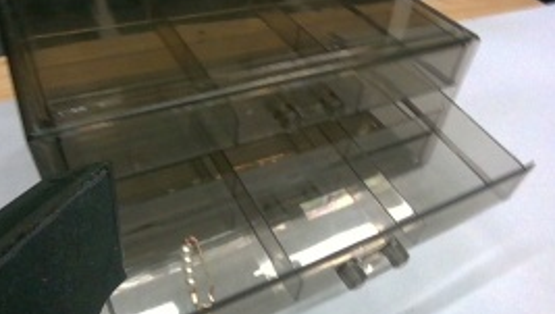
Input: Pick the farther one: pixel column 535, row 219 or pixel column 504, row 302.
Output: pixel column 535, row 219
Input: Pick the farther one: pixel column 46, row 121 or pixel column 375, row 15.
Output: pixel column 375, row 15
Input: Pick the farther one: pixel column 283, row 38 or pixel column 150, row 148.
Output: pixel column 283, row 38
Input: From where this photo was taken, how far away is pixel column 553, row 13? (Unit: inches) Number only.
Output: 21.8
